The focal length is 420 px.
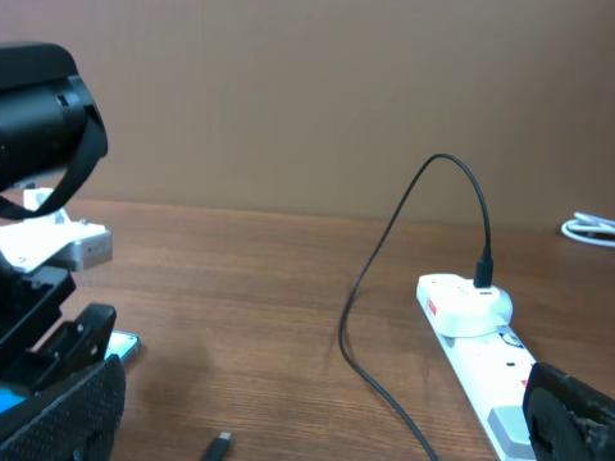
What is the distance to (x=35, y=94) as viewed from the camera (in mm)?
216

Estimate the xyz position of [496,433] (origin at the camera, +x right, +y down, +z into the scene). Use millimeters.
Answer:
(133, 143, 286)

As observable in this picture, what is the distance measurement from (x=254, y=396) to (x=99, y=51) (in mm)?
522

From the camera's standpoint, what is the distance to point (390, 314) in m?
0.43

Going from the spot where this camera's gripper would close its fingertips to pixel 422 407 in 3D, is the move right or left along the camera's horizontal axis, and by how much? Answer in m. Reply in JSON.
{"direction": "right", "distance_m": 0.086}

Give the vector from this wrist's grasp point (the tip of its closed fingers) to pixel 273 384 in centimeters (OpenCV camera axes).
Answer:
(-3.1, 9.1, 24.4)

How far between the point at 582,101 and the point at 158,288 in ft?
1.92

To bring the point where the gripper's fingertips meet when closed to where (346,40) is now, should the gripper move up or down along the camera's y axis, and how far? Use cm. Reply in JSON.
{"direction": "up", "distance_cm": 28.4}

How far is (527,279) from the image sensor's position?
1.618ft

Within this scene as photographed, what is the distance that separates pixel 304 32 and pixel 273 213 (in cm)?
26.0

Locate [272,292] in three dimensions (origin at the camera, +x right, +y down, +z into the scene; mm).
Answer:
(-38, 68, 457)

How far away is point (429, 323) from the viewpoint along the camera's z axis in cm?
41.5

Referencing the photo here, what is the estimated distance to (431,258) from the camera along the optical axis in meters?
0.54

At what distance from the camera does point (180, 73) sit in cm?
58.6

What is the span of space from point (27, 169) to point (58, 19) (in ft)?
1.58

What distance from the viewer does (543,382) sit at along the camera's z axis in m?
0.09

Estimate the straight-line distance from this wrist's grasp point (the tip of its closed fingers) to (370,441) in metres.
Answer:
0.23

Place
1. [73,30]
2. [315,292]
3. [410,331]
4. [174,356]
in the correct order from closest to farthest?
[174,356]
[410,331]
[315,292]
[73,30]

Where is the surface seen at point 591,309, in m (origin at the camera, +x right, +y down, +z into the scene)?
(0.313, 0.087, 0.442)

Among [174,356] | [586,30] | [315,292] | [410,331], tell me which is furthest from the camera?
[586,30]

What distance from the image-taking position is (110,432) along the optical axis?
0.09 meters

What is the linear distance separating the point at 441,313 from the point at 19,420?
1.101 ft

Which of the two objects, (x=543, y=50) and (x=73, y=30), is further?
(x=73, y=30)

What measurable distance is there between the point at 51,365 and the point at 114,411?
0.17 metres

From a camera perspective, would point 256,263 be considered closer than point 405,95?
Yes

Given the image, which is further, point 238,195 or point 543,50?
point 238,195

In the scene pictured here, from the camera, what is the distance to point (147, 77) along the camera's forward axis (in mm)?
594
